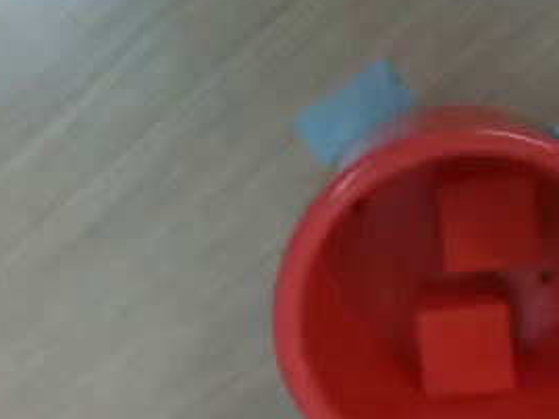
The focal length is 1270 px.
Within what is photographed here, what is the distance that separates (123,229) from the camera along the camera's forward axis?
381 millimetres

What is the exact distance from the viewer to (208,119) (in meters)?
0.37

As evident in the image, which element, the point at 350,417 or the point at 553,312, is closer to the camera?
the point at 350,417

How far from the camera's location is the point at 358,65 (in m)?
0.36

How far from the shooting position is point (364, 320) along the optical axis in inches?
14.69

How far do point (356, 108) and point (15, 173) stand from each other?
103 mm

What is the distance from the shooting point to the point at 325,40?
1.184ft

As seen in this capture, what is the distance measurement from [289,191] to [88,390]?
89 millimetres

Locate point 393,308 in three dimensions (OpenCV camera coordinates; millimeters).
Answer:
(34, 29, 375)

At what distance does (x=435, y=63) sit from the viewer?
1.186 ft

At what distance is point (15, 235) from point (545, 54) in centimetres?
16.5

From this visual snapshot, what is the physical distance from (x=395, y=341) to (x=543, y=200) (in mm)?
60

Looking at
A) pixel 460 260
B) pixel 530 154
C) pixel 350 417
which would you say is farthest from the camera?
pixel 460 260

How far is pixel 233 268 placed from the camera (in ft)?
1.26

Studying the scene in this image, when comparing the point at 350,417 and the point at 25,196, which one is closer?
the point at 350,417

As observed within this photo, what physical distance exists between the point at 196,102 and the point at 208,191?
0.089 feet

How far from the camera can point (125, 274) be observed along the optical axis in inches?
15.17

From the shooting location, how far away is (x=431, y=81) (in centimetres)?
36.3

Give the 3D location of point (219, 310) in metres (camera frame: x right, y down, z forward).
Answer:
(-0.018, 0.030, 0.387)

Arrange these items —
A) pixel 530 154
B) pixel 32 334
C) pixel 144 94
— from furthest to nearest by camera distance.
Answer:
1. pixel 32 334
2. pixel 144 94
3. pixel 530 154

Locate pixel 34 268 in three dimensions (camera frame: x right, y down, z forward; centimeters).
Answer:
(-7.4, 1.8, 38.6)

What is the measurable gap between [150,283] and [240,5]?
89mm

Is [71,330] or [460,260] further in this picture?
[71,330]
